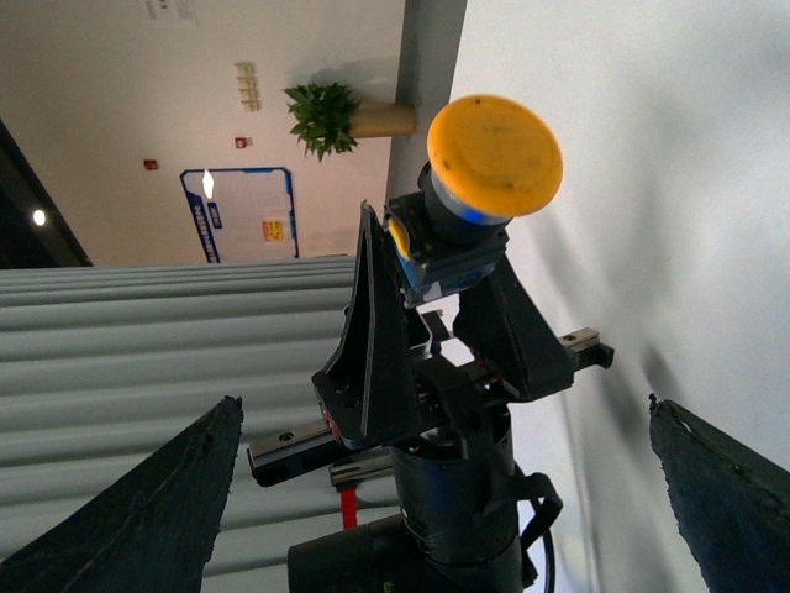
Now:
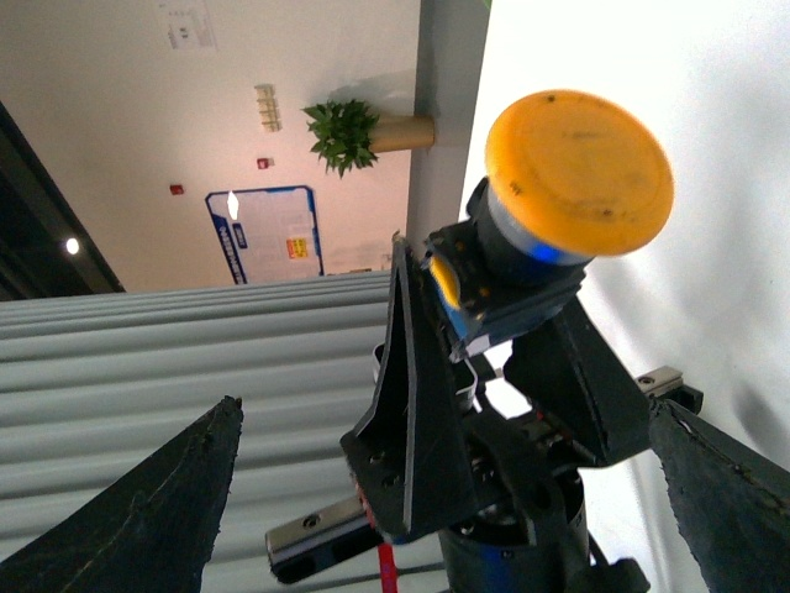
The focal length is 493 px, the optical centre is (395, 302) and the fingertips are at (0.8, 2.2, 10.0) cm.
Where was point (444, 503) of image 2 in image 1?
[394, 417]
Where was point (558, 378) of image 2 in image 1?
[492, 328]
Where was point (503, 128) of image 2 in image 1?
[440, 122]
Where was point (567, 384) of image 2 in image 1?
[498, 332]
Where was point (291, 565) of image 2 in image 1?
[269, 469]
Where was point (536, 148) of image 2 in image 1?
[462, 137]
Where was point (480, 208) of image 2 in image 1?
[426, 181]
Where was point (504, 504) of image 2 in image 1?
[444, 428]
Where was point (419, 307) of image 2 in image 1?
[379, 261]
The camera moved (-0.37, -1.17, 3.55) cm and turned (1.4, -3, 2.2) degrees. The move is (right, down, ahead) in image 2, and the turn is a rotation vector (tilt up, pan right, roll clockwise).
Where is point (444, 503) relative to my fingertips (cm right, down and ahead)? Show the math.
Same point in image 1: (394, 417)
Lens distortion: small
Corrected for the turn = (394, 417) rotated by (-1.4, 3, -2.2) degrees = (425, 429)
Shift in y = 429 − 503 = -74 px
Pixels from centre = 429 − 302 = 127 px
Depth = (focal length × move down − pixels from centre × move ahead) ÷ shift = (493 × (-1.17) − 127 × 3.55) ÷ (-74) = (-576.81 − 450.85) ÷ (-74) = -1027.66 ÷ (-74) = 13.9 cm
Right of the camera = (x − centre x) × depth ÷ focal length = (444 − 395) × 13.9 ÷ 493 = 1.4 cm
Down from the camera = (y − centre y) × depth ÷ focal length = (503 − 302) × 13.9 ÷ 493 = 5.7 cm
Offset = (right, down, depth) − fingertips = (1.4, 5.7, 13.9) − (0.8, 2.2, 10.0) = (0.6, 3.5, 3.9) cm
Between the fingers? no
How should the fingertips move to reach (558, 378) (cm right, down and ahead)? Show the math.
Same point in image 1: (492, 328)
Lens distortion: small
Corrected for the turn = (492, 328) rotated by (-1.4, 3, -2.2) degrees = (520, 336)
Shift in y = 336 − 378 = -42 px
Pixels from centre = 336 − 302 = 34 px
Depth = (focal length × move down − pixels from centre × move ahead) ÷ shift = (493 × (-1.17) − 34 × 3.55) ÷ (-42) = (-576.81 − 120.7) ÷ (-42) = -697.51 ÷ (-42) = 16.6 cm
Right of the camera = (x − centre x) × depth ÷ focal length = (558 − 395) × 16.6 ÷ 493 = 5.5 cm
Down from the camera = (y − centre y) × depth ÷ focal length = (378 − 302) × 16.6 ÷ 493 = 2.6 cm
Offset = (right, down, depth) − fingertips = (5.5, 2.6, 16.6) − (0.8, 2.2, 10.0) = (4.7, 0.4, 6.6) cm
Between the fingers? no
